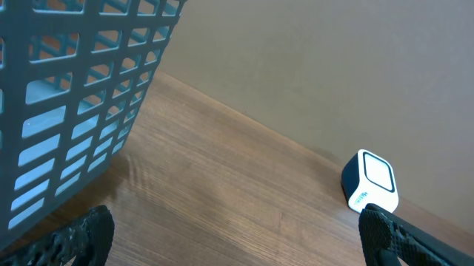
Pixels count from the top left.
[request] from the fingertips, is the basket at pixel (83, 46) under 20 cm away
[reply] yes
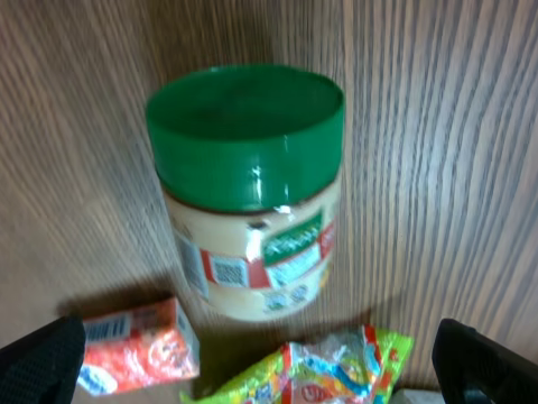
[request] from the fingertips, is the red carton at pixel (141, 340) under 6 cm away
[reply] no
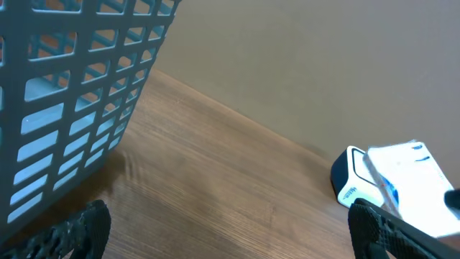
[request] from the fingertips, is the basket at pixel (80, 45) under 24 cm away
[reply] yes
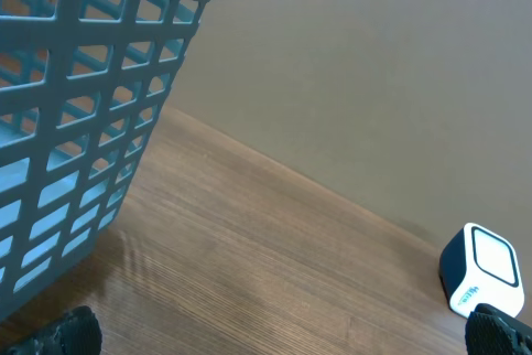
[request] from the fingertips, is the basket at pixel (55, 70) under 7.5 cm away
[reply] no
